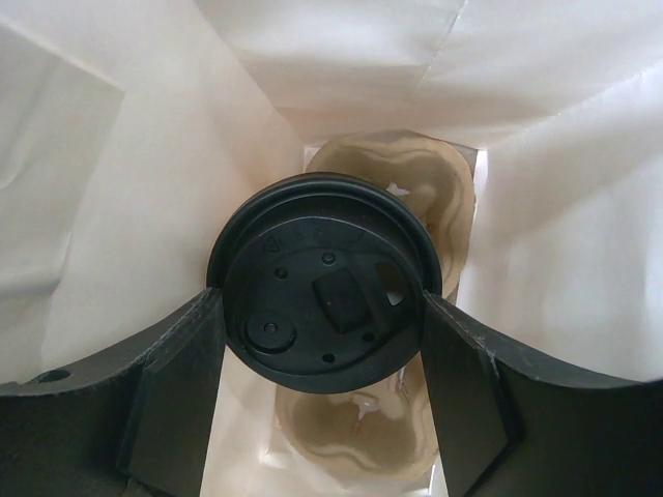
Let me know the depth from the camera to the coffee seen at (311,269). around 13.7 cm
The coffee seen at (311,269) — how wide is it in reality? around 7.6 cm
